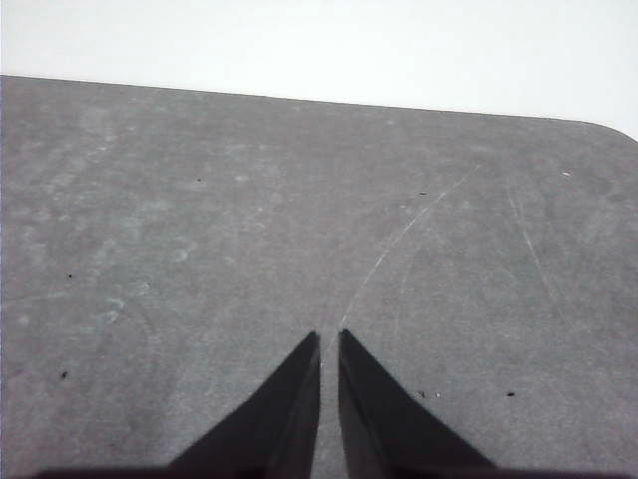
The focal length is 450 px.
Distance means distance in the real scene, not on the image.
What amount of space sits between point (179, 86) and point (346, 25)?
0.838 feet

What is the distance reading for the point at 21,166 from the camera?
42.6 cm

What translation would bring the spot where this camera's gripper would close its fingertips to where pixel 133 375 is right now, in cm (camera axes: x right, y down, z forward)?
(-10.8, 4.6, 12.7)

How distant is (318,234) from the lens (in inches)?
15.21

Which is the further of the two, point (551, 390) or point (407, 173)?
point (407, 173)

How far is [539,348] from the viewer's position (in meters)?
0.301

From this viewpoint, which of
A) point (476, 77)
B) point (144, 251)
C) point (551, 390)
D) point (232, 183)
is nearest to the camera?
point (551, 390)

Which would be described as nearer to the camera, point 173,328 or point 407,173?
point 173,328

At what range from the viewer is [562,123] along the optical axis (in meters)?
0.722

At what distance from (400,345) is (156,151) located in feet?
1.126

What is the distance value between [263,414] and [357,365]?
0.027m

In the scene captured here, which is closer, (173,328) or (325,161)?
(173,328)

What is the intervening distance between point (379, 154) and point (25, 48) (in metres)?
0.511

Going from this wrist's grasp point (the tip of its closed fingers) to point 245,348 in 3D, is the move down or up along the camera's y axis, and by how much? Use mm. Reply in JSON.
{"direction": "down", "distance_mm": 38}

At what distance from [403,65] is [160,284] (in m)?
0.503

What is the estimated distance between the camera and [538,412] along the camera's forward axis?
0.847 feet

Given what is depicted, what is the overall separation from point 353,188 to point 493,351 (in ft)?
0.745

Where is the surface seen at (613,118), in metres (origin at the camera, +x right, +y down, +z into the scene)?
(0.458, -0.192, 0.722)

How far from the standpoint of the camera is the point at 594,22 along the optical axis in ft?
2.075

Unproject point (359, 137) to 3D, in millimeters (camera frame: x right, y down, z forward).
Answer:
(42, -131, 583)

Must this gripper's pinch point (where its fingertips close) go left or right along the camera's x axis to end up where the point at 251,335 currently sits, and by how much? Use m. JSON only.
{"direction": "left", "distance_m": 0.048}

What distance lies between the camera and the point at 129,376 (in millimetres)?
249

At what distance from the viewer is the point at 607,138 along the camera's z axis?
68.4cm

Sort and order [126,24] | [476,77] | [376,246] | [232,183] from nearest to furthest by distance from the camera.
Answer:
1. [376,246]
2. [232,183]
3. [126,24]
4. [476,77]

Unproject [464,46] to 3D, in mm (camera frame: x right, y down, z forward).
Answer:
(196, -275, 648)

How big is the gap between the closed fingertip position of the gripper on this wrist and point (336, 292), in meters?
0.202

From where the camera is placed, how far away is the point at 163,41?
0.625 metres
